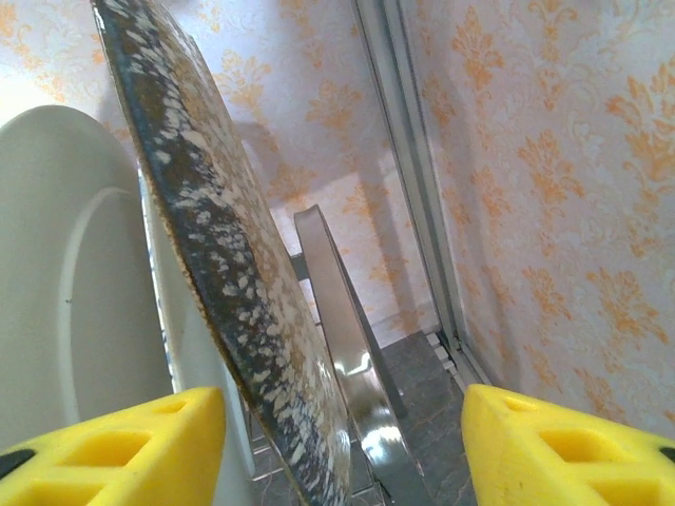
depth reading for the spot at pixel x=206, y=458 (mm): 82
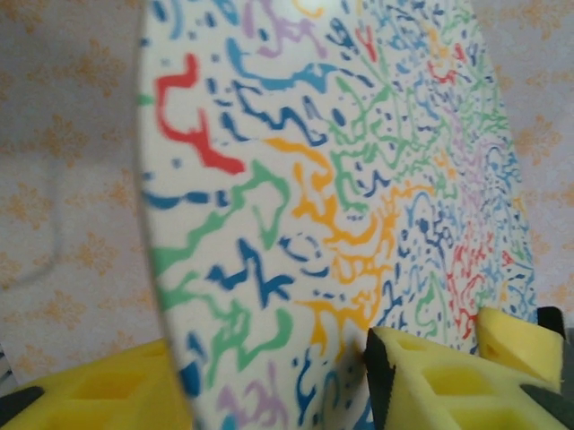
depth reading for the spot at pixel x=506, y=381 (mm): 63
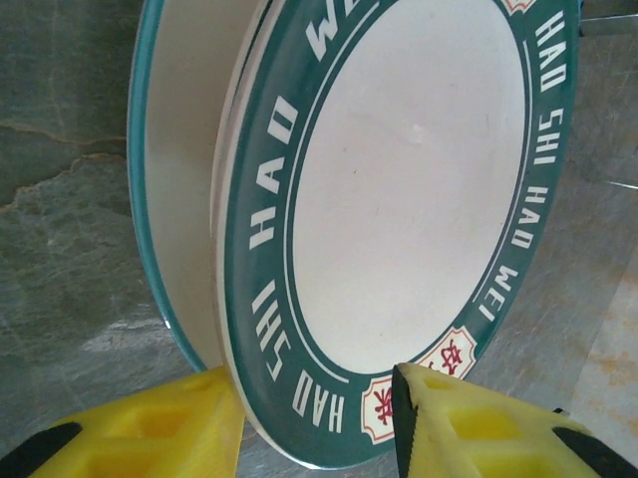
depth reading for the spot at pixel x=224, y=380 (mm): 82
